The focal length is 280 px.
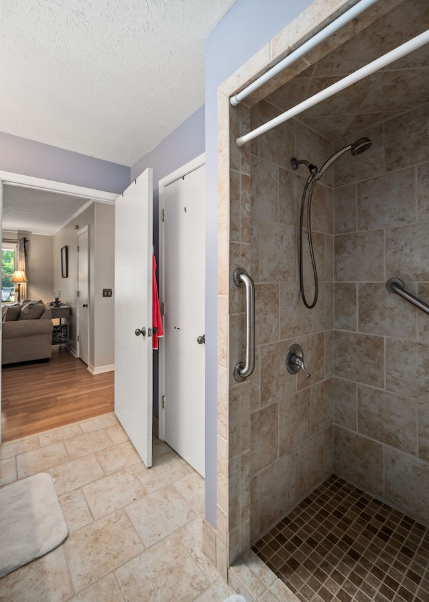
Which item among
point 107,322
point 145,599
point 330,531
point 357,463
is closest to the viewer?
point 145,599

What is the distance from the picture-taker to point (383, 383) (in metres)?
1.62

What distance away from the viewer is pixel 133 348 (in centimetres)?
219

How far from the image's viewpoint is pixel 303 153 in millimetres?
1577

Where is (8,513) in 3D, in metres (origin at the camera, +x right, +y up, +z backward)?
(-1.16, -1.19, -1.59)

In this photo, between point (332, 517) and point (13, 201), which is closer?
point (332, 517)

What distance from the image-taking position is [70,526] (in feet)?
4.91

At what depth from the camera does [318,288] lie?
1.71 meters

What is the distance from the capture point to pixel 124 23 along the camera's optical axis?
126 centimetres

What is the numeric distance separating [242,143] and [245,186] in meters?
0.16

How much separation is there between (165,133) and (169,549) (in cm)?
264

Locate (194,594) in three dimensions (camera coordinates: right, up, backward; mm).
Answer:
(-81, -1197, -1159)

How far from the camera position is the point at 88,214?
14.1 ft

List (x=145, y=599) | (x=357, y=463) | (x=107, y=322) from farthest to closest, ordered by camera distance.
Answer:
(x=107, y=322), (x=357, y=463), (x=145, y=599)

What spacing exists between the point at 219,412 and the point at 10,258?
26.5 ft

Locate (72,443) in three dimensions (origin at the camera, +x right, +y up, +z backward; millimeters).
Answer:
(-1136, -1133, -2262)

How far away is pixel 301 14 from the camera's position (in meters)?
0.88

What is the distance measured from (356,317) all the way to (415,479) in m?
0.89

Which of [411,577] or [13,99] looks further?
[13,99]

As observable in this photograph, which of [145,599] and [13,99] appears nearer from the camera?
[145,599]

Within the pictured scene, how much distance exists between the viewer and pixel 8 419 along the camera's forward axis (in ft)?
8.61

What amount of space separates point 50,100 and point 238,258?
1.72m

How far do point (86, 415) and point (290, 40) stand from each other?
3.06 metres
